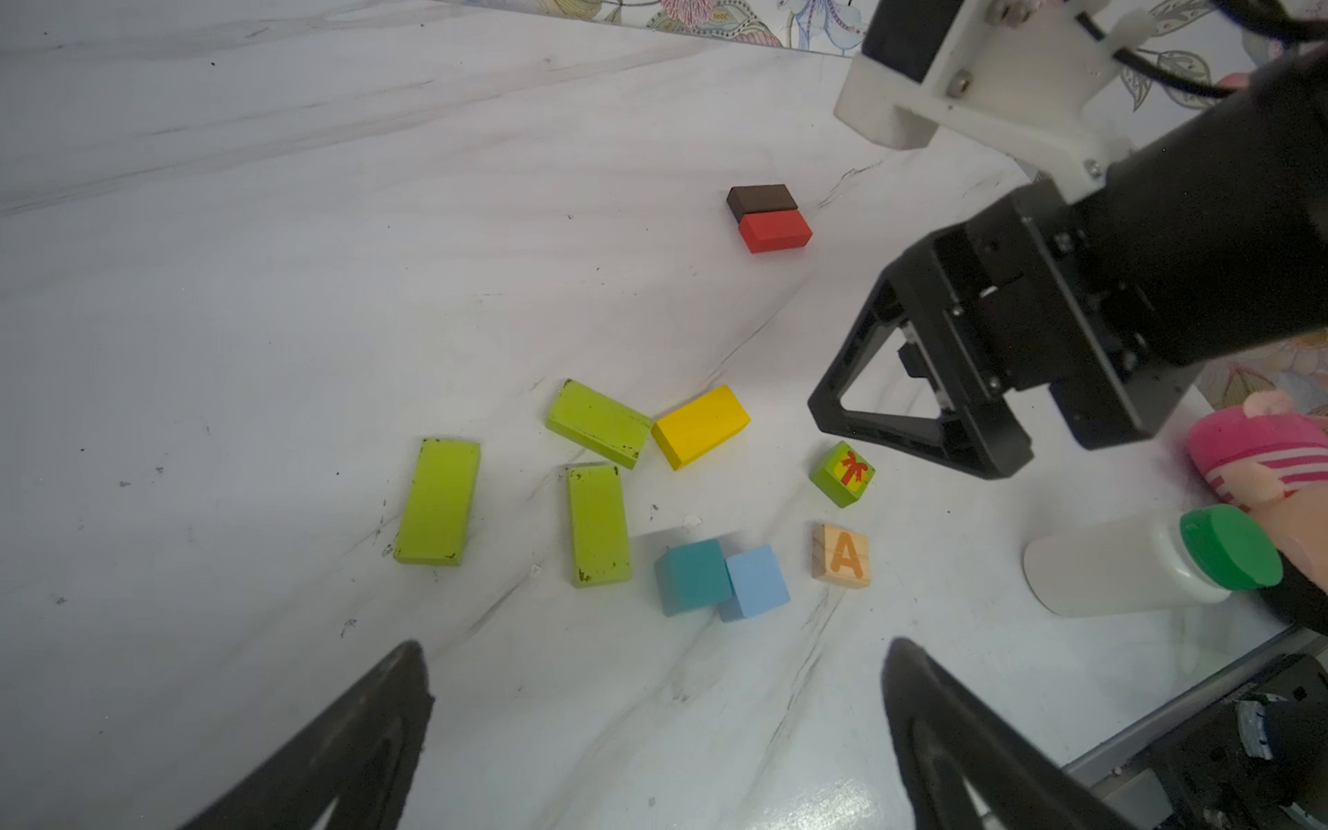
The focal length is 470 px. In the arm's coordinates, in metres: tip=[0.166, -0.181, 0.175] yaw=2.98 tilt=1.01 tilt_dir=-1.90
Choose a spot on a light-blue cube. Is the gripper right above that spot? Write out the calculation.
Light-blue cube: at (754, 568)
Spot straight below the gripper: (568, 685)
Gap right in the picture ≈ 0.092 m
Gap up in the picture ≈ 0.050 m
Picture right, in the arm's axes = (cos(yaw), sin(yaw)) = (cos(2.98), sin(2.98)) = (-0.987, 0.161)
Picture up, in the arm's axes = (-sin(yaw), cos(yaw)) = (-0.161, -0.987)
Move = gap right * picture right + gap up * picture up = 0.092 * (-0.987, 0.161) + 0.050 * (-0.161, -0.987) = (-0.099, -0.035) m
New position = tip + move = (0.166, -0.181) + (-0.099, -0.035) = (0.067, -0.216) m
Length of the move = sqrt((-0.099)^2 + (-0.035)^2) = 0.105 m
Lined up (within 0.02 m)? 0.105 >= 0.02, so no
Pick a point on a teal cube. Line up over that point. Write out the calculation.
Teal cube: at (689, 568)
Spot straight below the gripper: (568, 685)
Gap right in the picture ≈ 0.055 m
Gap up in the picture ≈ 0.048 m
Picture right, in the arm's axes = (cos(yaw), sin(yaw)) = (cos(2.98), sin(2.98)) = (-0.987, 0.161)
Picture up, in the arm's axes = (-sin(yaw), cos(yaw)) = (-0.161, -0.987)
Move = gap right * picture right + gap up * picture up = 0.055 * (-0.987, 0.161) + 0.048 * (-0.161, -0.987) = (-0.062, -0.039) m
New position = tip + move = (0.166, -0.181) + (-0.062, -0.039) = (0.104, -0.220) m
Length of the move = sqrt((-0.062)^2 + (-0.039)^2) = 0.073 m
Already lined up (within 0.02 m)? 0.073 >= 0.02, so no
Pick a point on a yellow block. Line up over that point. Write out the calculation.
Yellow block: at (712, 419)
Spot straight below the gripper: (568, 685)
Gap right in the picture ≈ 0.079 m
Gap up in the picture ≈ 0.142 m
Picture right, in the arm's axes = (cos(yaw), sin(yaw)) = (cos(2.98), sin(2.98)) = (-0.987, 0.161)
Picture up, in the arm's axes = (-sin(yaw), cos(yaw)) = (-0.161, -0.987)
Move = gap right * picture right + gap up * picture up = 0.079 * (-0.987, 0.161) + 0.142 * (-0.161, -0.987) = (-0.101, -0.127) m
New position = tip + move = (0.166, -0.181) + (-0.101, -0.127) = (0.065, -0.308) m
Length of the move = sqrt((-0.101)^2 + (-0.127)^2) = 0.162 m
Already lined up (within 0.02 m)? 0.162 >= 0.02, so no
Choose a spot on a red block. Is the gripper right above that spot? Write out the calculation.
Red block: at (772, 232)
Spot straight below the gripper: (568, 685)
Gap right in the picture ≈ 0.146 m
Gap up in the picture ≈ 0.322 m
Picture right, in the arm's axes = (cos(yaw), sin(yaw)) = (cos(2.98), sin(2.98)) = (-0.987, 0.161)
Picture up, in the arm's axes = (-sin(yaw), cos(yaw)) = (-0.161, -0.987)
Move = gap right * picture right + gap up * picture up = 0.146 * (-0.987, 0.161) + 0.322 * (-0.161, -0.987) = (-0.196, -0.294) m
New position = tip + move = (0.166, -0.181) + (-0.196, -0.294) = (-0.030, -0.475) m
Length of the move = sqrt((-0.196)^2 + (-0.294)^2) = 0.353 m
Lined up (within 0.02 m)? 0.353 >= 0.02, so no
